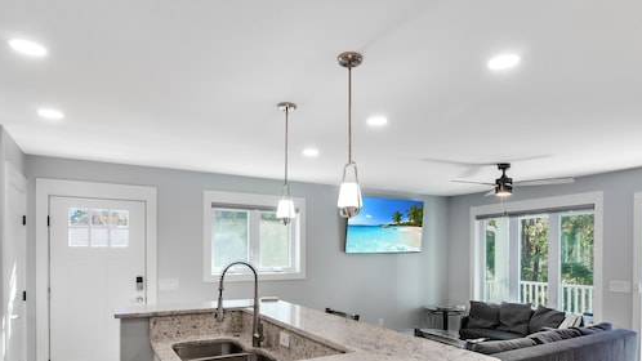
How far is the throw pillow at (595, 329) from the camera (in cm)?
394.2
